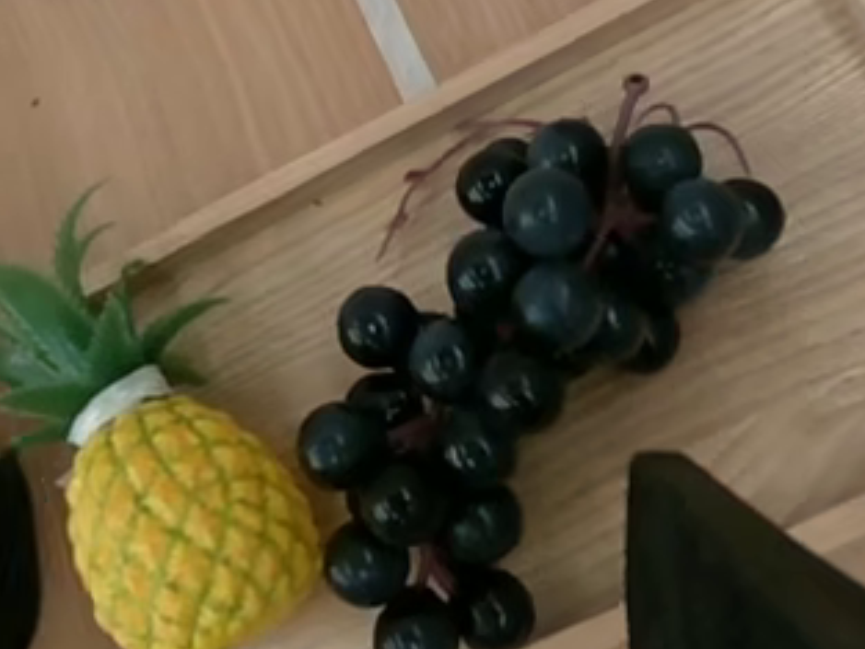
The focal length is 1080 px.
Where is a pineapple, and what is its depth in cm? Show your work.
Position in the image: (194, 537)
Edges: (42, 275), (261, 630)
Apparent size = sqrt((261 - 42)**2 + (630 - 275)**2) = 417 px
Real size ~ 10.7 cm
Distance from the camera = focal length * real size / apparent size = 1080 * 10.7 / 417 = 27.7 cm
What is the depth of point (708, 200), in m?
0.250
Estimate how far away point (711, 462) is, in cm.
27.6
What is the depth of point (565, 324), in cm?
24.1
